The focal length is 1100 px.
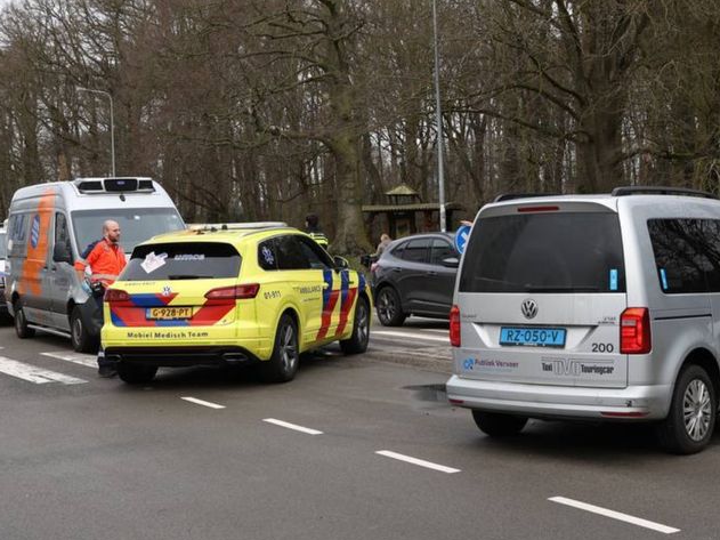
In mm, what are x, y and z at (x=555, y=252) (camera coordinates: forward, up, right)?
(7693, 119, 1349)

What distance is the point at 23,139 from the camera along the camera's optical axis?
201 feet

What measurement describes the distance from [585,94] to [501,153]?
21.9 m

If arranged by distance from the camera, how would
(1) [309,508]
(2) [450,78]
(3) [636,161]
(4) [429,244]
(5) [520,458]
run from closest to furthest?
(1) [309,508]
(5) [520,458]
(4) [429,244]
(2) [450,78]
(3) [636,161]

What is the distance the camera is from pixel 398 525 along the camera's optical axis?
5997mm

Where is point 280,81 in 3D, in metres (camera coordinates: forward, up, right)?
(38.45, 6.60, -2.80)

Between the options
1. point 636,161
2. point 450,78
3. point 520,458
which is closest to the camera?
point 520,458

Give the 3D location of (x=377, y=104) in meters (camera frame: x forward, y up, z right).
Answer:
(28.82, 4.33, 0.44)

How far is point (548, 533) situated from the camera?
5797mm

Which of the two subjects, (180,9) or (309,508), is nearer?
(309,508)

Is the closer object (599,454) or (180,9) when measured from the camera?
(599,454)

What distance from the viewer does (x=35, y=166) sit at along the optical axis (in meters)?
62.1

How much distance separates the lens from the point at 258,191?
5124 cm

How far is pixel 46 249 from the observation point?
16441 mm

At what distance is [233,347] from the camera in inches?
436

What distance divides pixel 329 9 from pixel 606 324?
28344mm

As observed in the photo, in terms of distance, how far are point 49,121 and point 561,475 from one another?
53.6 m

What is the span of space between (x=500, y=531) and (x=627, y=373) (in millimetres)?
1883

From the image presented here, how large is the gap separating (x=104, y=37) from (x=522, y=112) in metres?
26.6

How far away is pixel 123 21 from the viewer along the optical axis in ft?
160

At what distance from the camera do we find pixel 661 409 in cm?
733

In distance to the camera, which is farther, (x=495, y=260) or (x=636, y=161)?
(x=636, y=161)

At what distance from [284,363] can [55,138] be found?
162ft
